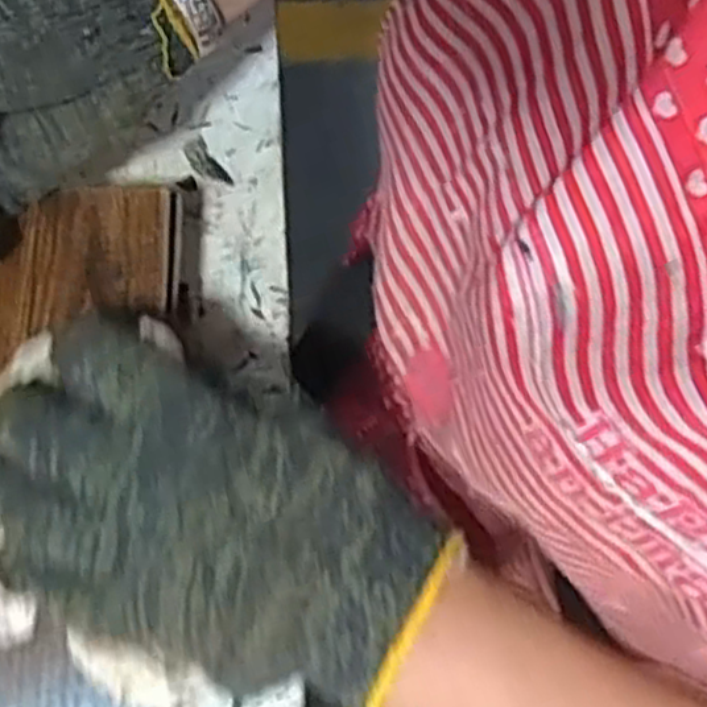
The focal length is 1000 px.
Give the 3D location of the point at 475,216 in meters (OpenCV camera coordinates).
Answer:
(0.032, -0.038, 0.275)

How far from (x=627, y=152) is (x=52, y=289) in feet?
0.78

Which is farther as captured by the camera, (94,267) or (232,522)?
(94,267)

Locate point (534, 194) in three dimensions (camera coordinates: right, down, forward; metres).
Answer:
(0.044, -0.040, 0.250)

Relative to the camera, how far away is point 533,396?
0.769ft

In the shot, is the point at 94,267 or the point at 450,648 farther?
the point at 94,267

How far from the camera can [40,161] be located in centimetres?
36.3

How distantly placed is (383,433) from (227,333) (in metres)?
0.08

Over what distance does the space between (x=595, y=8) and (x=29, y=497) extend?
223 millimetres

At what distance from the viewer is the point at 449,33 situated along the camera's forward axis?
264 mm

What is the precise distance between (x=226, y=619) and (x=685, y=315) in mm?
176

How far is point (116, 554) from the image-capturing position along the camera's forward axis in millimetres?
314

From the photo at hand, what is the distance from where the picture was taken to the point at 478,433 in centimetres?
26.8

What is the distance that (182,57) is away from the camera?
35.8 cm

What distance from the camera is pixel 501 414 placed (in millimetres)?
251

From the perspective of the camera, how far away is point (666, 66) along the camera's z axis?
0.21 metres

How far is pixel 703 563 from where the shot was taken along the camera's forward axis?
0.721 feet

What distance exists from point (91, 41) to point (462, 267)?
0.15m

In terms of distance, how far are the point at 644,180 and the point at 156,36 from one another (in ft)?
0.64

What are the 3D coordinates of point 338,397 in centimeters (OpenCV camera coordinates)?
(-0.9, 2.1, 51.5)
